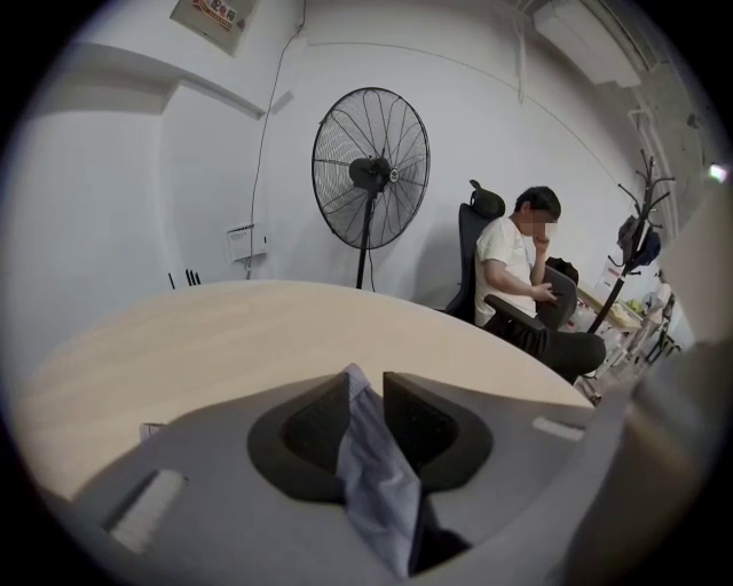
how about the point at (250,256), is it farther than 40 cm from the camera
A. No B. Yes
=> B. Yes
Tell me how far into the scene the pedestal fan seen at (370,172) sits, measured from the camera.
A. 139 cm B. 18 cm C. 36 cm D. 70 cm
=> D. 70 cm
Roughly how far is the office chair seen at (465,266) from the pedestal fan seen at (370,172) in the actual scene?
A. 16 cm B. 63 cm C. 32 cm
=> B. 63 cm
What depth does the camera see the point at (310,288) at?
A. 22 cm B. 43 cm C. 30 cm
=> C. 30 cm
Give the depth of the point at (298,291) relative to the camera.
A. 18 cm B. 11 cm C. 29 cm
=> C. 29 cm
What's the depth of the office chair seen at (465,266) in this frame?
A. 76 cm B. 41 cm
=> A. 76 cm
